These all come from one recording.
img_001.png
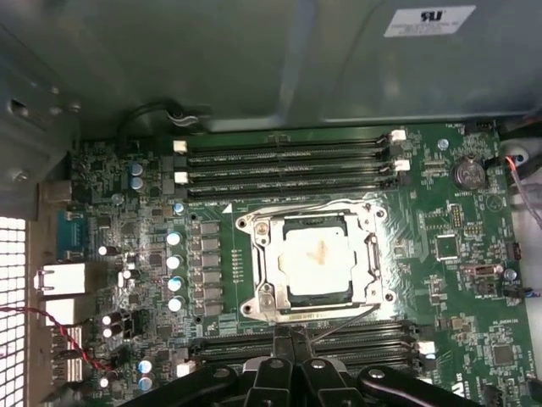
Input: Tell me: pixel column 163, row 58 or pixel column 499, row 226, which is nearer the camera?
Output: That's pixel column 163, row 58.
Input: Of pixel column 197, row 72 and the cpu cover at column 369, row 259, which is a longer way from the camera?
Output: Looks like the cpu cover at column 369, row 259.
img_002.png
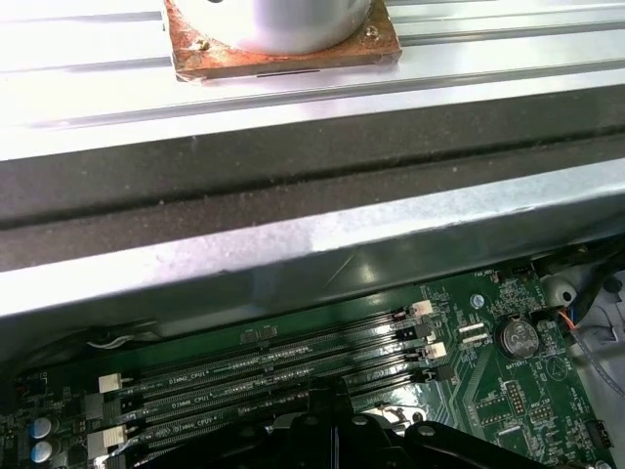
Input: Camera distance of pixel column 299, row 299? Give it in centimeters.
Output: Close to 17.6 cm.
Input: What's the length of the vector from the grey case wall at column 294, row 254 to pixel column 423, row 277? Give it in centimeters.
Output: Looks like 17.0 cm.
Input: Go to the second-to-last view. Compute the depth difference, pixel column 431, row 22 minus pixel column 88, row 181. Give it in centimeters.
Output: Looks like -9.1 cm.
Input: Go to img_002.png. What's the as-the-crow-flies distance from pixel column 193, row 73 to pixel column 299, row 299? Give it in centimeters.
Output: Roughly 16.8 cm.
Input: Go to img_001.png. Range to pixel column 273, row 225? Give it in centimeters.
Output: Pixel column 273, row 225 sits about 21.9 cm away.
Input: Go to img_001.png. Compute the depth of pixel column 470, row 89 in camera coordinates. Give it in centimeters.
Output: About 19.7 cm.
